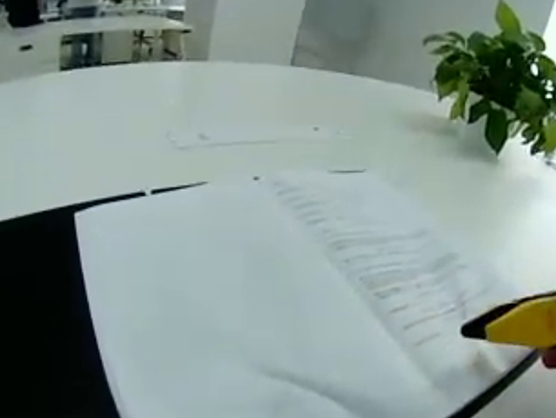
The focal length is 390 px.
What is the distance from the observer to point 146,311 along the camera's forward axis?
0.24 metres

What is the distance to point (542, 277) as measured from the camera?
0.40m

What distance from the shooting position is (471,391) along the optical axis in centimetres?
21.5

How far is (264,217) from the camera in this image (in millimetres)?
353

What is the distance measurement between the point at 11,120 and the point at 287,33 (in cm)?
280.2

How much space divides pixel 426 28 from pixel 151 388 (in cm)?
305.0

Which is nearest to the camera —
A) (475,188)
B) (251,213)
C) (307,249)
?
(307,249)

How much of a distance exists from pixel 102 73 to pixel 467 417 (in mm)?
942

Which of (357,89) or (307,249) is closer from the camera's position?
(307,249)

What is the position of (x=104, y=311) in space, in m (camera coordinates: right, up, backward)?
(-0.118, -0.064, -0.233)

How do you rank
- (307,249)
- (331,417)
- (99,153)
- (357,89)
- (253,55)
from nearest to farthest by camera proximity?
(331,417), (307,249), (99,153), (357,89), (253,55)

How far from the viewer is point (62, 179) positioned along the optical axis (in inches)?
14.86

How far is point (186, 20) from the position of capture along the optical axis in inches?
113.09

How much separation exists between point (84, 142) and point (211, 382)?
0.39 meters

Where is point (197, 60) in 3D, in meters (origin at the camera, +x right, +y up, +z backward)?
(-0.621, 1.196, -2.838)

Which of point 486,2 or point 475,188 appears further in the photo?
point 486,2

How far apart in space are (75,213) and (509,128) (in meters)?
0.84

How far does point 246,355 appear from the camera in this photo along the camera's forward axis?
220 millimetres

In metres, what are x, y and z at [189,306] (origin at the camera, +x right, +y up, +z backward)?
(-0.060, -0.064, -0.249)

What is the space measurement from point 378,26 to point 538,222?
2823 mm

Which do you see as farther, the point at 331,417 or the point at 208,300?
the point at 208,300

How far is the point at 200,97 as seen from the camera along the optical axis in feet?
2.28

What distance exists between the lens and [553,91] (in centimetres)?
73.1
